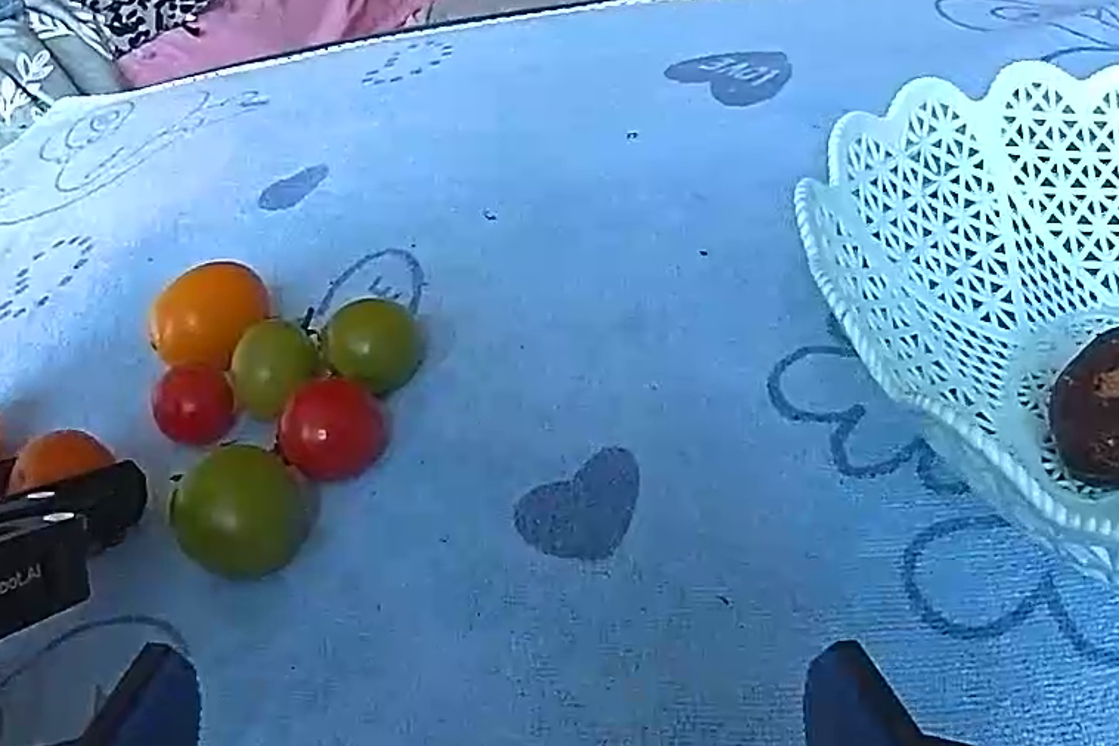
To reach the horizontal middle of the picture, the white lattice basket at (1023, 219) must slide left.
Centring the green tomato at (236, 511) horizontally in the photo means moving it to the right.
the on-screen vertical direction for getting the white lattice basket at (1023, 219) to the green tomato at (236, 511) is down
